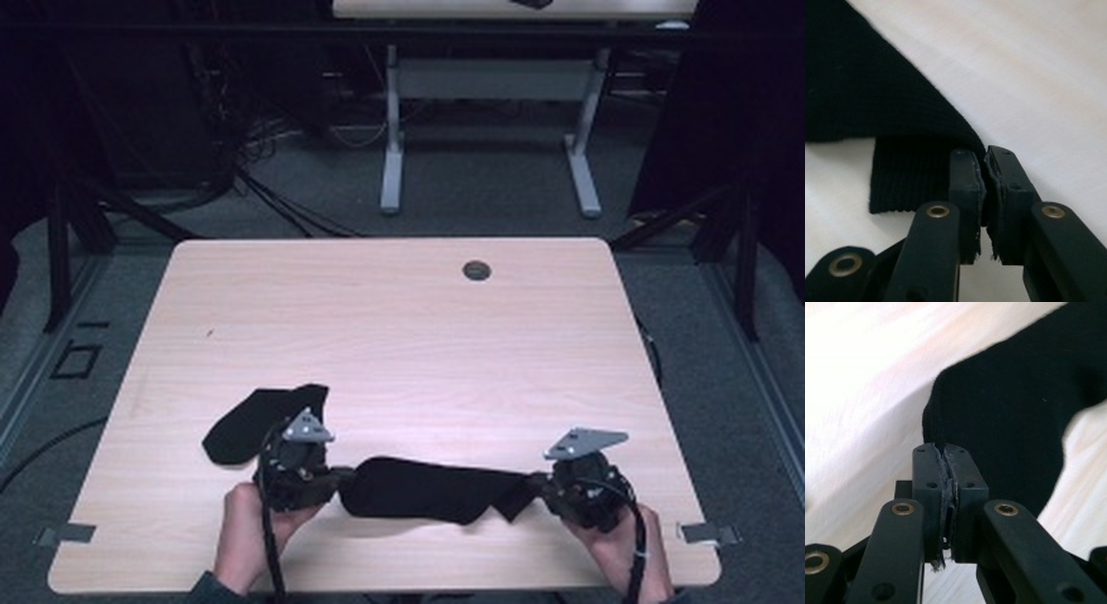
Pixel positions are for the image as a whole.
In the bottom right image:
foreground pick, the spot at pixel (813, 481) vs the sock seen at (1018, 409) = spot at pixel (813, 481)
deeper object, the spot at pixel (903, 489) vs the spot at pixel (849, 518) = spot at pixel (849, 518)
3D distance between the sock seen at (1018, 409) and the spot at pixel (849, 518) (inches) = 5
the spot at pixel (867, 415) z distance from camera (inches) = 6
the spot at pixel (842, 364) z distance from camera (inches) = 6
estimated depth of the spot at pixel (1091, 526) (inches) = 7
